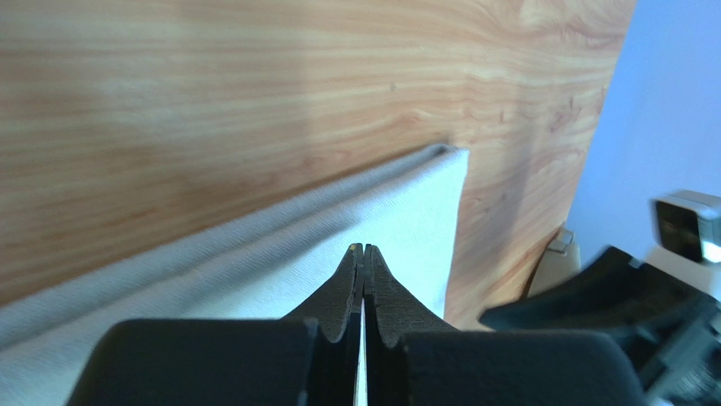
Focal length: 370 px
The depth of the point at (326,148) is 15.5 cm.
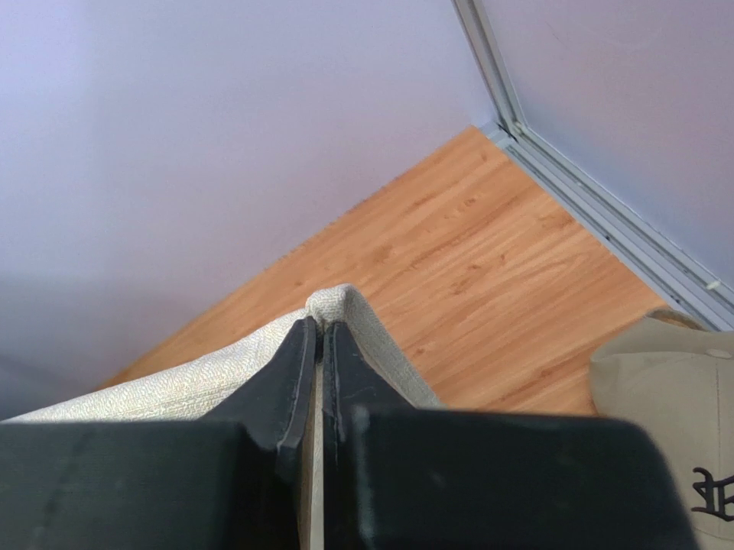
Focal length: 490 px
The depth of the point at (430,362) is 65.5 cm.
